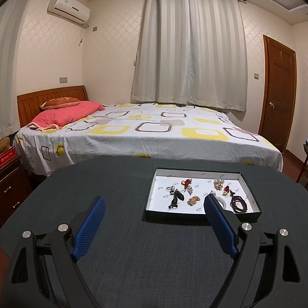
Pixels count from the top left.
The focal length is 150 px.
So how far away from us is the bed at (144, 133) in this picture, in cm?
About 78.9 centimetres.
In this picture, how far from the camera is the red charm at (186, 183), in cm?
About 48.0 centimetres.
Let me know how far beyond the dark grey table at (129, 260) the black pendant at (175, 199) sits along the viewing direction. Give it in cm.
About 16.6 centimetres.
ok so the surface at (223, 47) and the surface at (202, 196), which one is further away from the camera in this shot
The surface at (223, 47).
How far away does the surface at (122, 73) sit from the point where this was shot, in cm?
About 188.6 centimetres.
